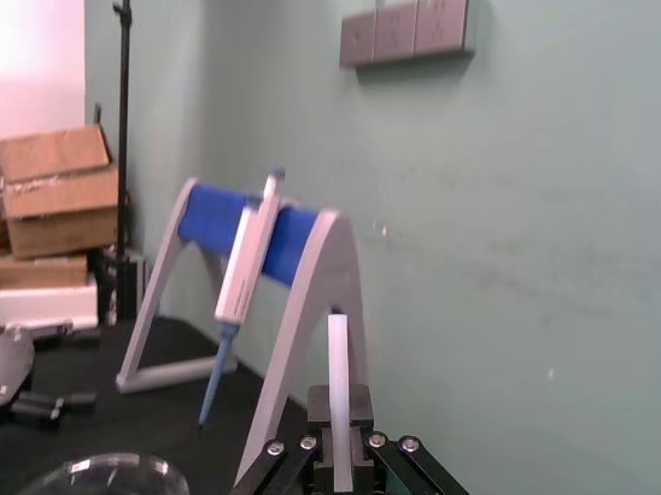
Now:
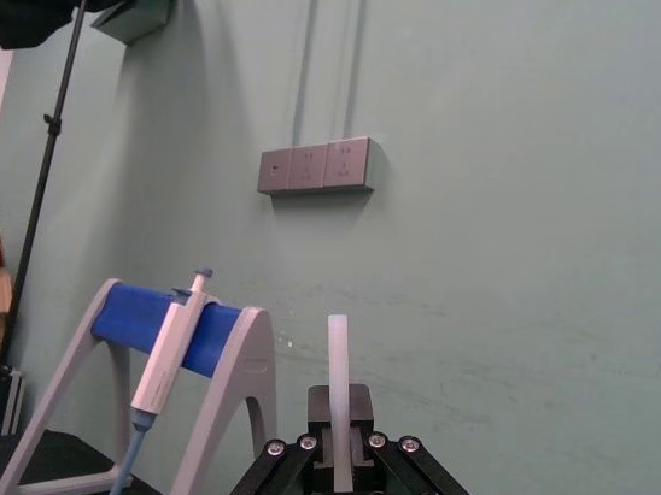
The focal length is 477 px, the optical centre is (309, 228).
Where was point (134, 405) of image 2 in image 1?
[217, 315]
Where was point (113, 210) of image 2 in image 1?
[199, 98]
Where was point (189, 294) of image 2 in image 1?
[261, 200]
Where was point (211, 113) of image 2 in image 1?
out of view
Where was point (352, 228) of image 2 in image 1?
[449, 100]
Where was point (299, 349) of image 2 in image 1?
[394, 237]
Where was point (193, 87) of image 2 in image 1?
out of view
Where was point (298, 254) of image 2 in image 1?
[388, 134]
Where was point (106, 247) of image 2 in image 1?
[198, 137]
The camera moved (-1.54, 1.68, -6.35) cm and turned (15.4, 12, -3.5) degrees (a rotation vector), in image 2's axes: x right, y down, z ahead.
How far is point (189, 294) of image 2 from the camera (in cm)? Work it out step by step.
Match in image 1: (261, 200)
Lens distortion: small
With the camera's turn undone = (261, 200) rotated by (-15.4, -12, 3.5) degrees = (152, 325)
Disparity in x = 152 - 189 = -37 px
Pixels from centre = 152 - 309 = -157 px
Depth = (focal length * move right - pixels from centre * move ahead) / disparity = (477 * (-1.54) - (-157) * (-6.35)) / (-37) = (-734.58 - 996.95) / (-37) = -1731.53 / (-37) = 46.8 cm
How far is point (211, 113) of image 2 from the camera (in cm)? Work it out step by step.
Match in image 1: out of view, so can't triangulate
Depth by eye ≈ 119.5 cm
